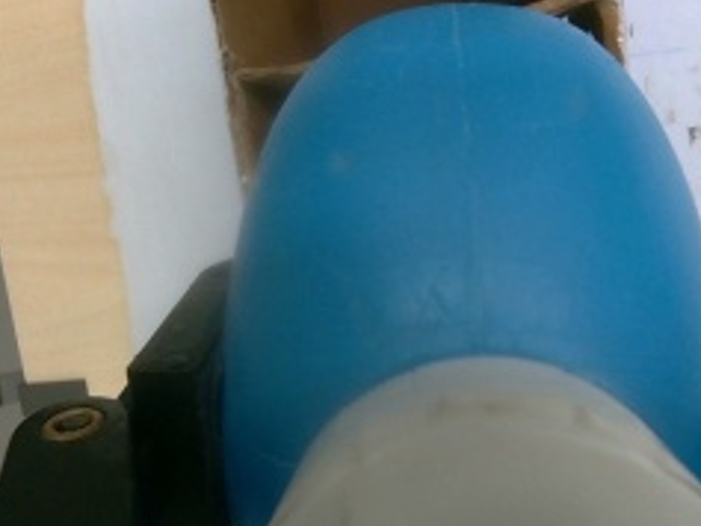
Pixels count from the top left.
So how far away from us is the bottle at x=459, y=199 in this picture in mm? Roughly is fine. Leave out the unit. 68
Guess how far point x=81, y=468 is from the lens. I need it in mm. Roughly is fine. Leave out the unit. 63
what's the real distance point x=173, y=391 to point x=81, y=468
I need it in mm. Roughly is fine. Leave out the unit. 13
